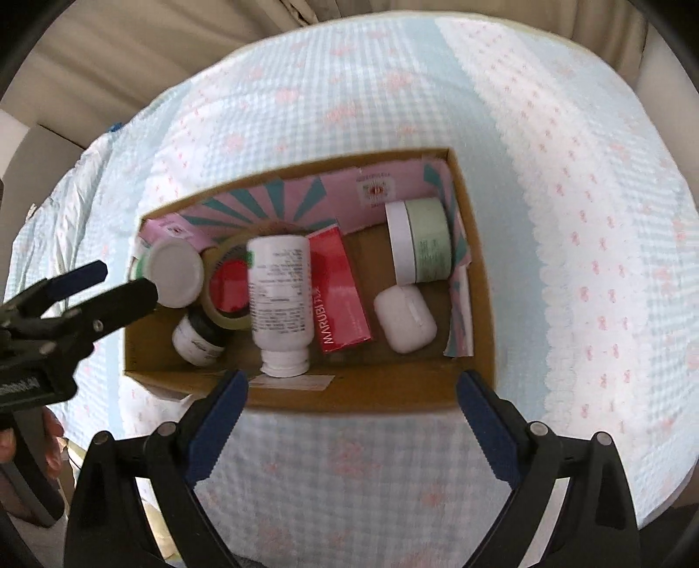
How far off is the spot at pixel (158, 325) from whoever took this picture? Reply in plain English. -> Roughly 23.4 cm.
Camera-to-spot at pixel (334, 207) range? Reply in plain English. -> The spot at pixel (334, 207) sits about 20.6 cm away.
does the spot at pixel (513, 318) sit further than 8.6 cm away from the lens -> yes
Range to the spot at pixel (361, 188)? Reply in plain English. -> Maybe 18.5 cm.
How much extra distance from the camera does the spot at pixel (158, 309) have compared with the spot at pixel (451, 238)? Reply in plain English. -> Close to 6.5 cm.
How far from the camera would you say the spot at pixel (410, 375) is? Reply in plain English. -> That's 17.9 cm.
Calculate the distance from the spot at pixel (513, 318) to the spot at pixel (158, 309). Reply in plain English. -> Best guess: 35.0 cm.
how far the spot at pixel (334, 207) from the spot at pixel (451, 238)
Reply in plain English. -> Approximately 9.4 cm.
